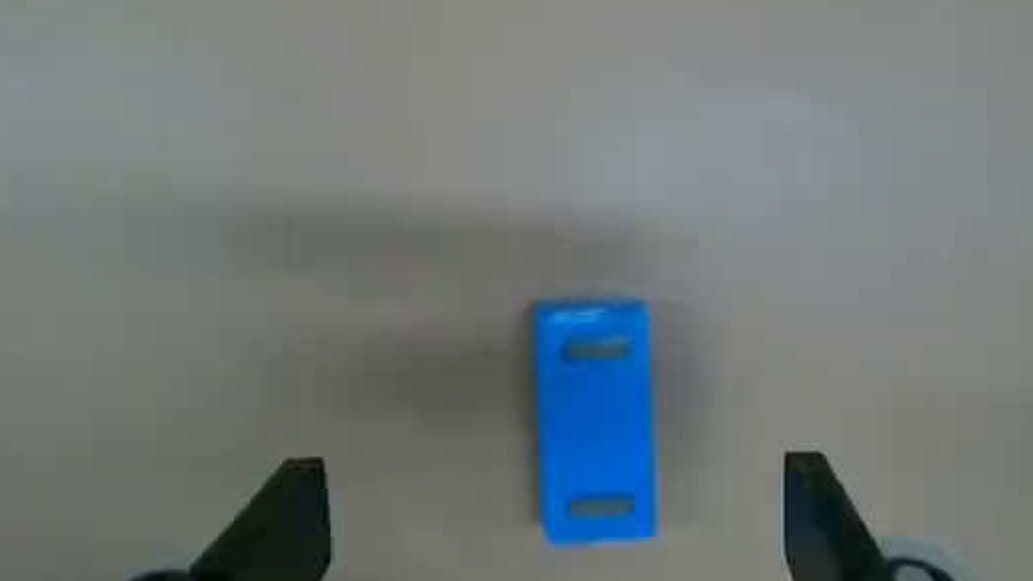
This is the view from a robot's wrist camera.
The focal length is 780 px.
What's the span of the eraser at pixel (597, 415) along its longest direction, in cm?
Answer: 11 cm
